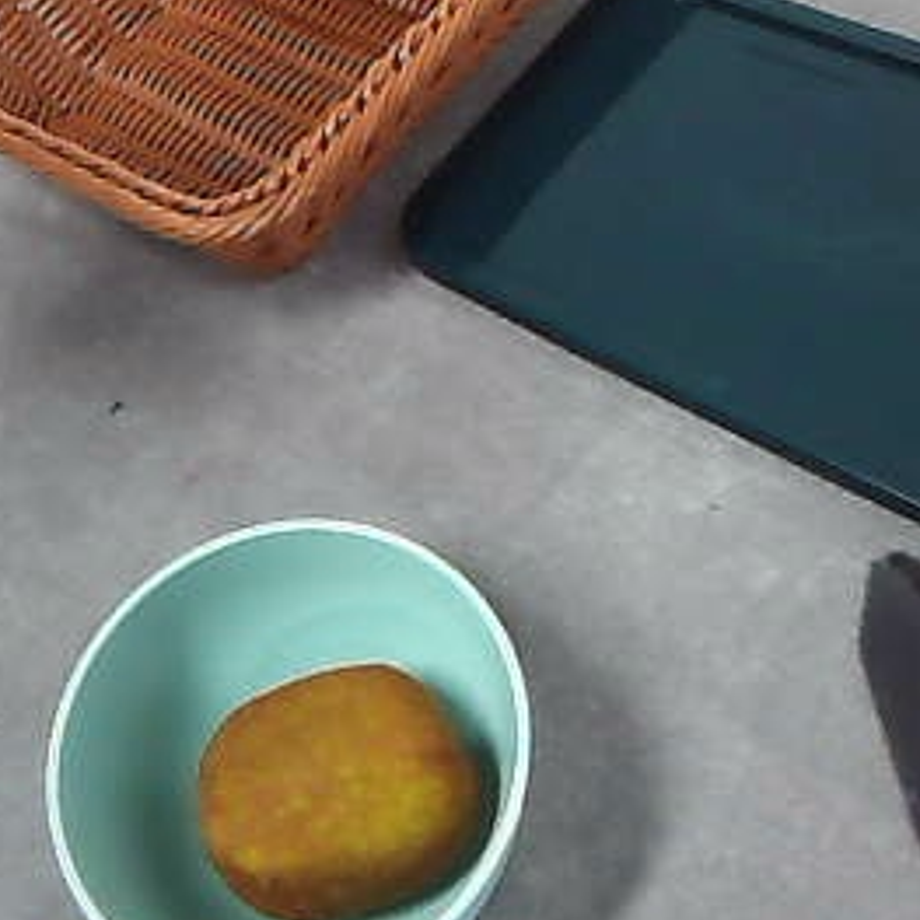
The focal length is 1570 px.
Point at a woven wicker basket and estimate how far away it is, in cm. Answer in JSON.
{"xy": [155, 40], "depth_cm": 63.4}
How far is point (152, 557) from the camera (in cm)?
49.0
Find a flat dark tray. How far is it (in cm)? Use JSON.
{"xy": [904, 274], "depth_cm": 48.3}
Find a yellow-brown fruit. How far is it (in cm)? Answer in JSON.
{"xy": [344, 792], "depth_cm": 38.4}
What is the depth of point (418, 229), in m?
0.54
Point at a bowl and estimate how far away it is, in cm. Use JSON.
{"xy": [134, 694], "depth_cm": 41.1}
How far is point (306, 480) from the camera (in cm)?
49.4
